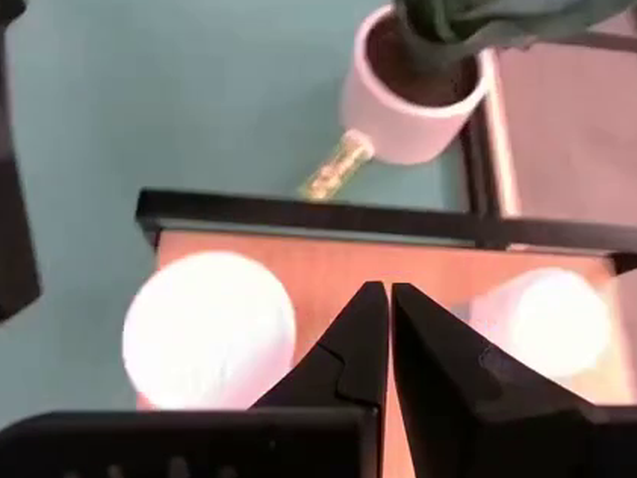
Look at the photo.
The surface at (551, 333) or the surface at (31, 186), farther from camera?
the surface at (31, 186)

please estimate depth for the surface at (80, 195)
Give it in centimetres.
35.5 centimetres

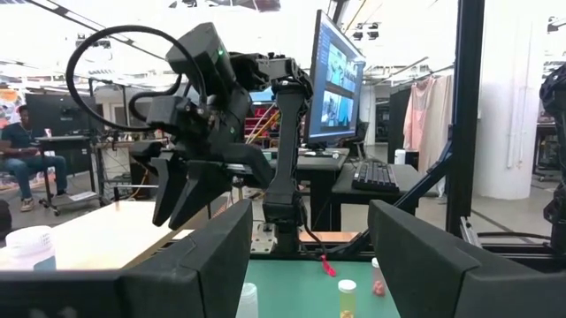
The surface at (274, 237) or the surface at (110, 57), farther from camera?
the surface at (110, 57)

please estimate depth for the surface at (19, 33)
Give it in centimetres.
398.1 centimetres

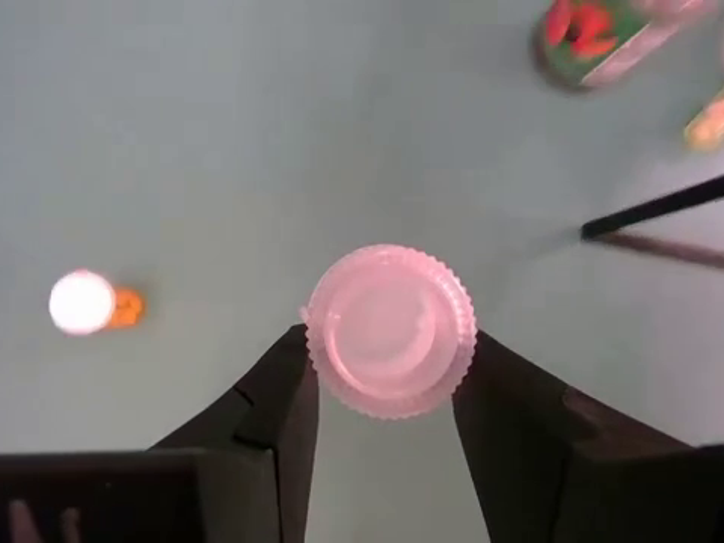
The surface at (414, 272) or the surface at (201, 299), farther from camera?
the surface at (201, 299)

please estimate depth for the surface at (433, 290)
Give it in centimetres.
9.1 centimetres

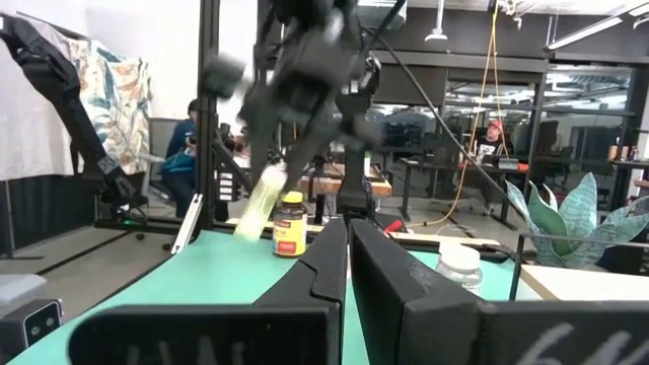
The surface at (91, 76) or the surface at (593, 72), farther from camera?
the surface at (593, 72)

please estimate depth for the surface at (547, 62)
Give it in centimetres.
388.7 centimetres

